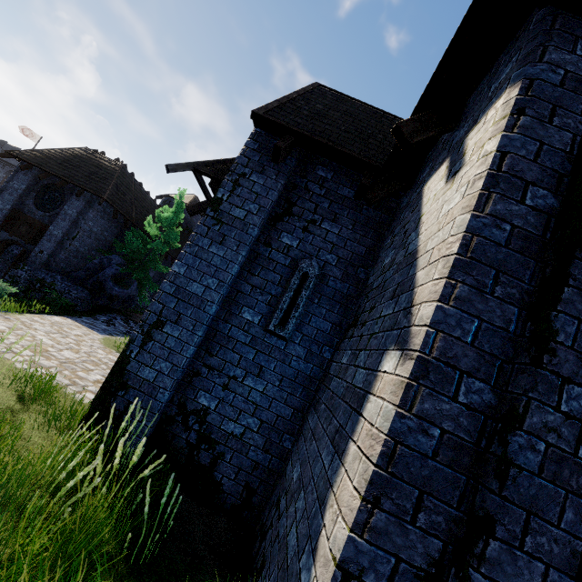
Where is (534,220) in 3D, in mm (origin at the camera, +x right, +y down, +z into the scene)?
(1739, -504, 2080)

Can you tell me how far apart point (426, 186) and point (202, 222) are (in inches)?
138

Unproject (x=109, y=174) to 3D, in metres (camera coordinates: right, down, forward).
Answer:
(-12.02, -7.74, 19.28)

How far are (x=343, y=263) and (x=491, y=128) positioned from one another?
2.94m

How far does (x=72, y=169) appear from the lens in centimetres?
1859

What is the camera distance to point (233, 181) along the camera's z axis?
5164 millimetres

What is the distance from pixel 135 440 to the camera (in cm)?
428

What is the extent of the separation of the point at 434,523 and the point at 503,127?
282 cm

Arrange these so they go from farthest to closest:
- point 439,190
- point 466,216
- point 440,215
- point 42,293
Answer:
point 42,293
point 439,190
point 440,215
point 466,216

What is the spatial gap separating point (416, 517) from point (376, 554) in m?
0.30

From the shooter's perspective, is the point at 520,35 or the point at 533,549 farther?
the point at 520,35

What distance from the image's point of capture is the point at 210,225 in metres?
4.99

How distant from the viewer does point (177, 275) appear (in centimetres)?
480

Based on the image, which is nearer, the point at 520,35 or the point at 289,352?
the point at 520,35

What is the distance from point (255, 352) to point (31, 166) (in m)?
22.3

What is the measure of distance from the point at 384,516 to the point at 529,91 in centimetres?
327

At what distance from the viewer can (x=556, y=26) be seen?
2.46 metres

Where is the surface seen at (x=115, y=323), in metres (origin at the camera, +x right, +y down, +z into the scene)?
(-9.25, 1.70, 15.30)

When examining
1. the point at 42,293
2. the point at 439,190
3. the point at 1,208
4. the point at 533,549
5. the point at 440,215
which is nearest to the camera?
the point at 533,549

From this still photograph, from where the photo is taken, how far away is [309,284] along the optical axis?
4961 millimetres

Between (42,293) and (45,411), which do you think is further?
(42,293)

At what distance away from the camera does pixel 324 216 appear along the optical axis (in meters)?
5.30

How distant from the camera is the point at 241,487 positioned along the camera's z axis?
172 inches
